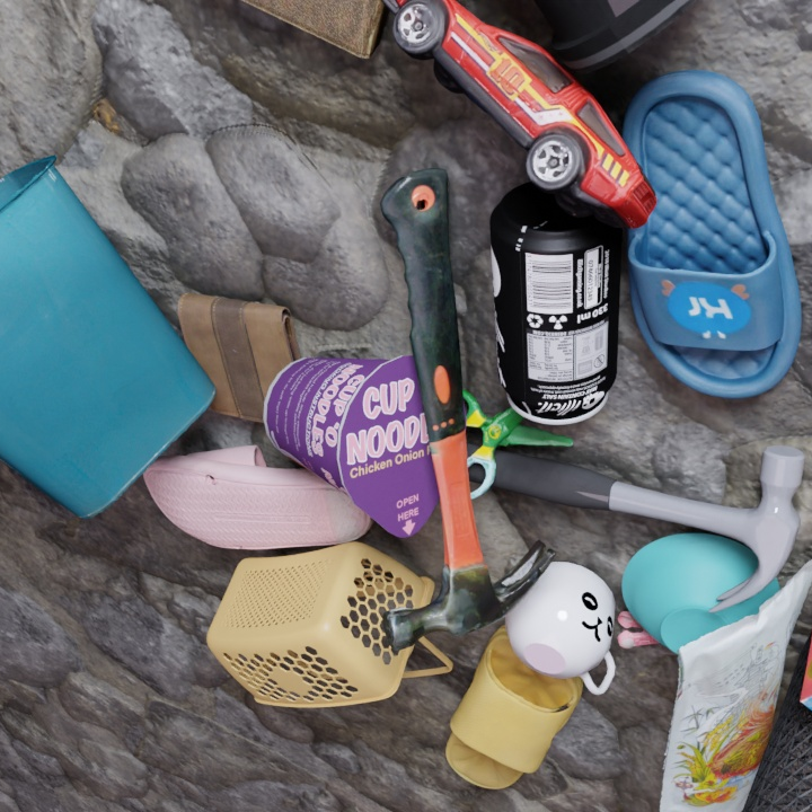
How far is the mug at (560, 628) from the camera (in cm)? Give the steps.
Endpoints: (560, 561), (560, 678)
Real span: about 9.9 cm
Span in pixels = 678 - 561 = 117 px
Focal length: about 1030 px
Distance = focal length * real span / span in pixels = 1030 * 9.9 / 117 = 87.2 cm
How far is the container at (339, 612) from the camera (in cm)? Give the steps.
Endpoints: (213, 655), (447, 657)
Real span: about 21.8 cm
Span in pixels = sqrt((447 - 213)^2 + (657 - 655)^2) = 234 px
Distance = focal length * real span / span in pixels = 1030 * 21.8 / 234 = 96.0 cm
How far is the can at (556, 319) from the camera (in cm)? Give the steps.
Endpoints: (546, 192), (546, 425)
Real span: about 15.0 cm
Span in pixels = 425 - 192 = 233 px
Distance = focal length * real span / span in pixels = 1030 * 15.0 / 233 = 66.3 cm
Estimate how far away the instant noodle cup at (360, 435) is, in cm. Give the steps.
Endpoints: (398, 356), (397, 537)
Real span: about 13.8 cm
Span in pixels = sqrt((398 - 397)^2 + (537 - 356)^2) = 181 px
Distance = focal length * real span / span in pixels = 1030 * 13.8 / 181 = 78.5 cm
